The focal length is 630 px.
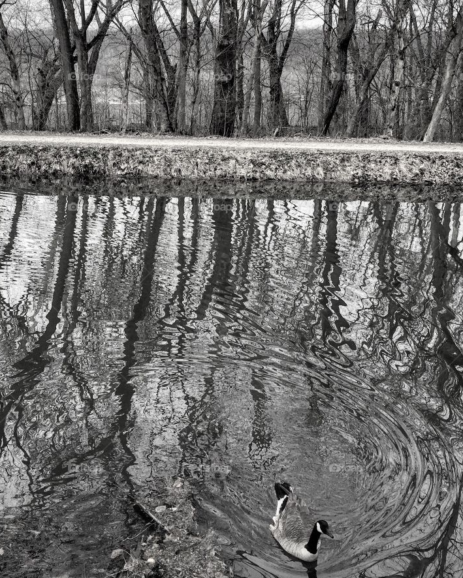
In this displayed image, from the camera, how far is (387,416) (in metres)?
4.95

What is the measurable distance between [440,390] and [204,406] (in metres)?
2.04

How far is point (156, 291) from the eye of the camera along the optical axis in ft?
24.5

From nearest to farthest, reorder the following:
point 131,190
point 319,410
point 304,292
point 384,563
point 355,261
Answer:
point 384,563, point 319,410, point 304,292, point 355,261, point 131,190

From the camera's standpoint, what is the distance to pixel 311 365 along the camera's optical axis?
575 cm

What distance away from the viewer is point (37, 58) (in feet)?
95.3

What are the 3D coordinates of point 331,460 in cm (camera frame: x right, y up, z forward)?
(69, -118, 441)

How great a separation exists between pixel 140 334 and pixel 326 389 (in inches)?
78.3

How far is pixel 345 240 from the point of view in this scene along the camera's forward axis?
10.1m

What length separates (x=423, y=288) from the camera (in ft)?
26.5

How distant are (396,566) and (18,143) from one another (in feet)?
45.7

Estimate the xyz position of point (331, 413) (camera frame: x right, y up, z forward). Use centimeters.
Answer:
(77, -97, 497)

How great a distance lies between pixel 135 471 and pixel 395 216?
9174mm

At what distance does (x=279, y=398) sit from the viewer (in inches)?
204

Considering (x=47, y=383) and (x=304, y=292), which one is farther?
(x=304, y=292)

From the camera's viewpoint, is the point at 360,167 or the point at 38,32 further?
the point at 38,32

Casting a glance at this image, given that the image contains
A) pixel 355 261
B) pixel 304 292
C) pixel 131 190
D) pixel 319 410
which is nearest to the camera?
pixel 319 410

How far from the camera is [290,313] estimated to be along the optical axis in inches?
276

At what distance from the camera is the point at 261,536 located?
373 centimetres

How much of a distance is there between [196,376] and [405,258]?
5045 millimetres

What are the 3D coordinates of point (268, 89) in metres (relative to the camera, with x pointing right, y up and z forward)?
(2.00, 10.74, 33.81)

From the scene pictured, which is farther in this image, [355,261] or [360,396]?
[355,261]

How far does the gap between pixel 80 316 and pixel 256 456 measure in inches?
115
